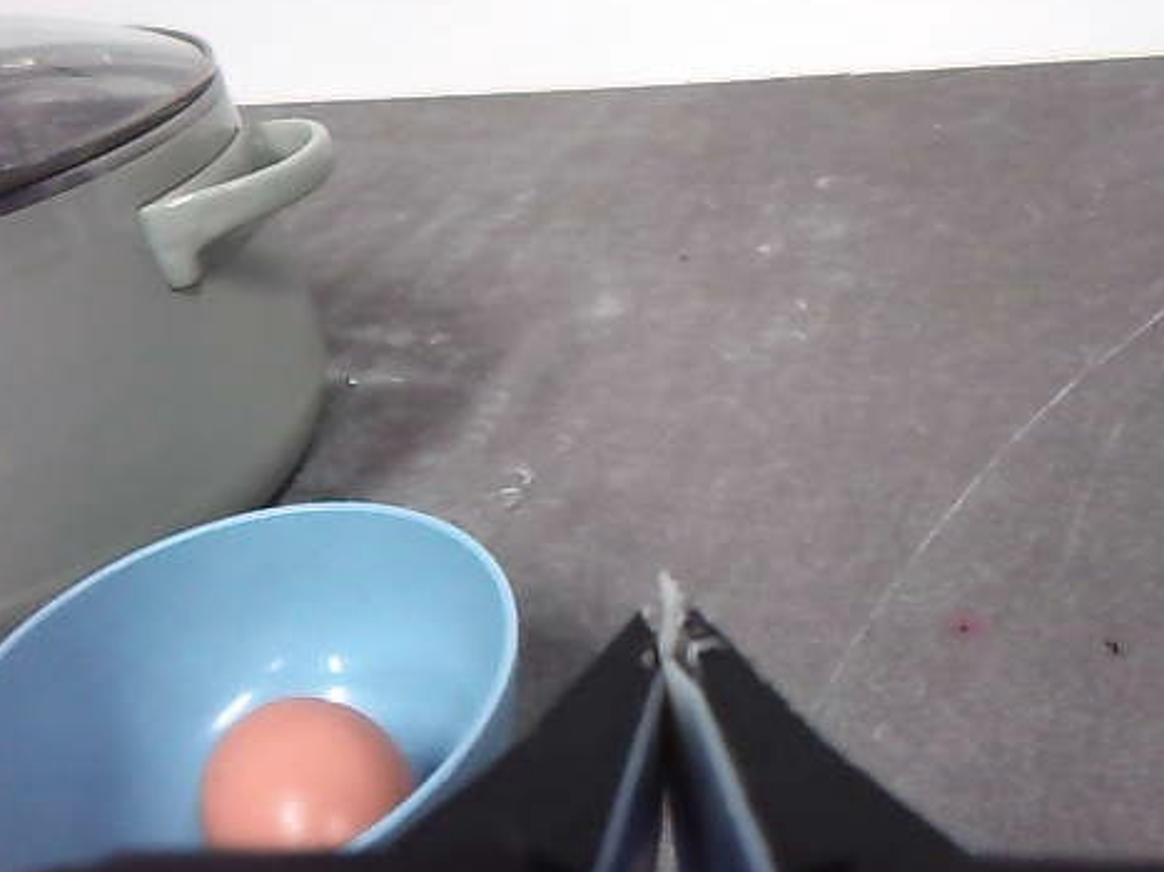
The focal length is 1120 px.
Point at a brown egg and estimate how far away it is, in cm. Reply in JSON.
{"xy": [305, 773], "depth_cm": 23.5}
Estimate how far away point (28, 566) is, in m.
0.30
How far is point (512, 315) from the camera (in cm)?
50.1
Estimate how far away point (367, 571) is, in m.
0.29
